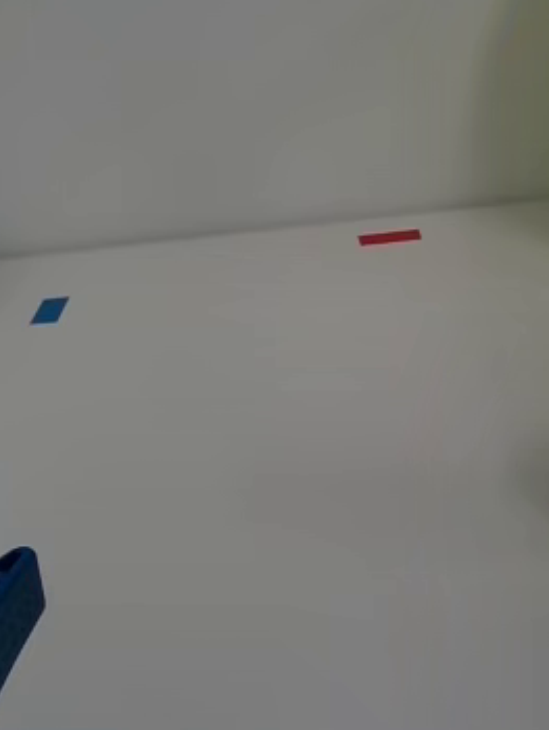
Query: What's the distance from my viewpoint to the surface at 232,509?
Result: About 38 centimetres.
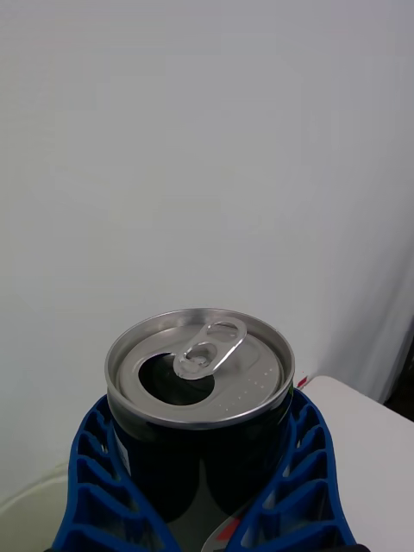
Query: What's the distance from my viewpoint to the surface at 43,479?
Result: About 34 centimetres.
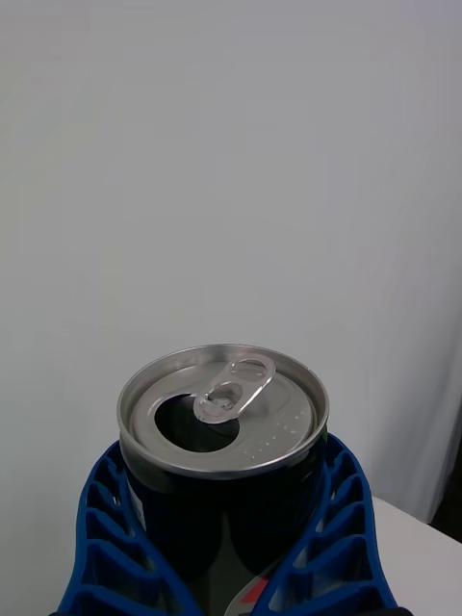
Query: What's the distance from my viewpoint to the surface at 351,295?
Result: About 45 centimetres.
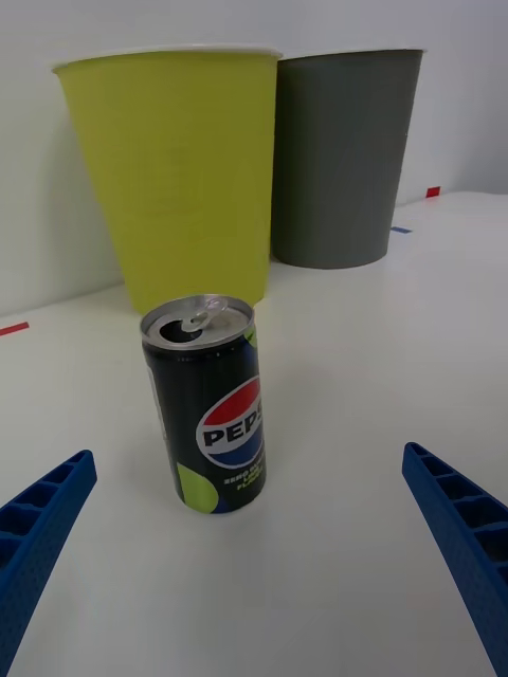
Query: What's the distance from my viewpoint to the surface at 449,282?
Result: About 46 centimetres.
